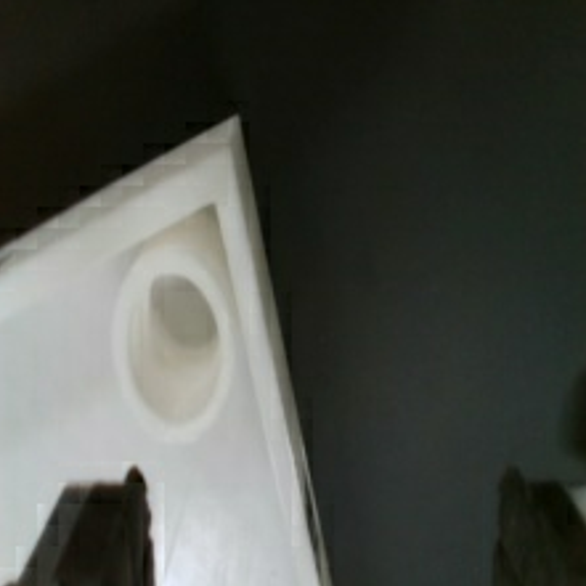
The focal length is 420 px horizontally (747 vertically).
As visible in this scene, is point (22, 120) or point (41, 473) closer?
point (22, 120)

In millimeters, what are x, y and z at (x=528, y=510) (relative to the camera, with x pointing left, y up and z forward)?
(-42, -22, 74)

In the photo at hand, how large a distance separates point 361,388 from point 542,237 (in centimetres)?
6.9

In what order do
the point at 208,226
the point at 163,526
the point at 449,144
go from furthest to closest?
the point at 163,526 → the point at 449,144 → the point at 208,226

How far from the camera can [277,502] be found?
6.37 inches

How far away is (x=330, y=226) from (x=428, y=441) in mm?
62

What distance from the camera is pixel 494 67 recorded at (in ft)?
0.44

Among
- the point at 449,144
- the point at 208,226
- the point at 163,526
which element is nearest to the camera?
the point at 208,226

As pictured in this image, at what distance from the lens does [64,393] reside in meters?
0.15

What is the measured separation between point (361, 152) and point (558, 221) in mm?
70

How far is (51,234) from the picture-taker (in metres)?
0.12

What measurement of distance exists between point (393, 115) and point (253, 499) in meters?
0.09

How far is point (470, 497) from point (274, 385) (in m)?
0.09

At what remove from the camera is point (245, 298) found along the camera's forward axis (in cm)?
11.3

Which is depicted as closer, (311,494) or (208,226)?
(208,226)

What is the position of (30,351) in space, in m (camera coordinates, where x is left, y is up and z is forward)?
(0.089, -0.011, 0.144)

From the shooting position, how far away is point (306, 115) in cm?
13.4

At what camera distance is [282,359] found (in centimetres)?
14.1

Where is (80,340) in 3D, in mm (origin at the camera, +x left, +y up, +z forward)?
(72, -9, 144)

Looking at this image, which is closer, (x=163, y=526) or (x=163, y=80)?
(x=163, y=80)

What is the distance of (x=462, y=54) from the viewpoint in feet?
0.43

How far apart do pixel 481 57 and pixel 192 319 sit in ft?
0.35

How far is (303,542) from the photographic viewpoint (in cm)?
13.1
